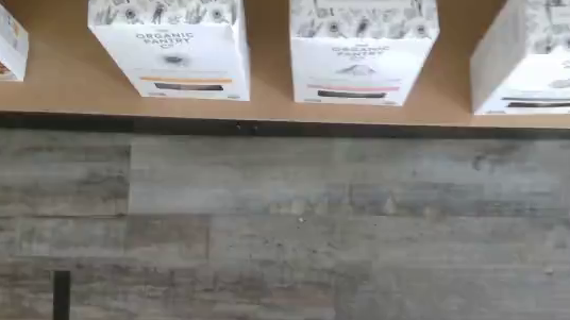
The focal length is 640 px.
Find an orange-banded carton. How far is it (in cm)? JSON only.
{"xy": [170, 28], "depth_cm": 53.3}
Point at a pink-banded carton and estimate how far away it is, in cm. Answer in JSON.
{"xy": [363, 32], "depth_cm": 52.7}
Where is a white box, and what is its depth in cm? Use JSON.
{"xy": [547, 49], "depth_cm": 52.2}
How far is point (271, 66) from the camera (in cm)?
71.2
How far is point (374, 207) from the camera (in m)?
0.76
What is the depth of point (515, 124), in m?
0.70
